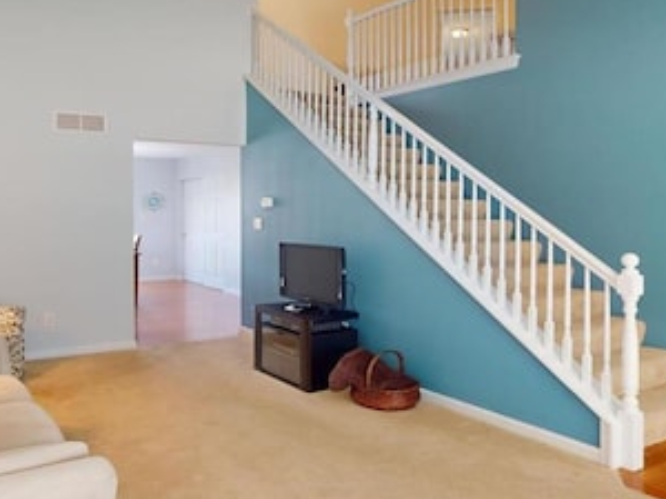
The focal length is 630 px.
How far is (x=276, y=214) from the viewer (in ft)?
18.9

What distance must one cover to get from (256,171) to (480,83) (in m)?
2.19

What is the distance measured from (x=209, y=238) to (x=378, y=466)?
286 inches

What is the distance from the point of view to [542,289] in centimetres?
434

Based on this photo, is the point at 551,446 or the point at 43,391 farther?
the point at 43,391

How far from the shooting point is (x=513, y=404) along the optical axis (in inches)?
150

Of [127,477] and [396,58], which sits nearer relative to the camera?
[127,477]

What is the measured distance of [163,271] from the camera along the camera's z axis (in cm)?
1092

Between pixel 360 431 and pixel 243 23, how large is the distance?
13.8 ft

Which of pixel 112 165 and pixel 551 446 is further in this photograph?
pixel 112 165

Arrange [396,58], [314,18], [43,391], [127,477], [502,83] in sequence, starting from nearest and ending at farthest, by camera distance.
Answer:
1. [127,477]
2. [43,391]
3. [502,83]
4. [396,58]
5. [314,18]

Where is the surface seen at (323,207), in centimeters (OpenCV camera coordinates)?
(-10, -35, 516)

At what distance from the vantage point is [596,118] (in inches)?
185

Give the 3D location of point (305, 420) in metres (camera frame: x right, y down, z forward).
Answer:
(-0.18, 1.02, 3.89)

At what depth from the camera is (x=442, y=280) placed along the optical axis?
4165 mm

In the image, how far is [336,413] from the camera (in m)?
4.04

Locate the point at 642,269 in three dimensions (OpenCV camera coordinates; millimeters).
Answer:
(2064, 121, 4516)

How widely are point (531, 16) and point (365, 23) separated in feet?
7.28

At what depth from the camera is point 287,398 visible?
14.2 feet

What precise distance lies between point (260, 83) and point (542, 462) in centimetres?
412

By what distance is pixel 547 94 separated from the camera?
16.3 feet

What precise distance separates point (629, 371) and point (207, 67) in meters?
4.39

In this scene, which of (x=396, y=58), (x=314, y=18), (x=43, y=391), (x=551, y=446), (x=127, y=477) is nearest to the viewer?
(x=127, y=477)
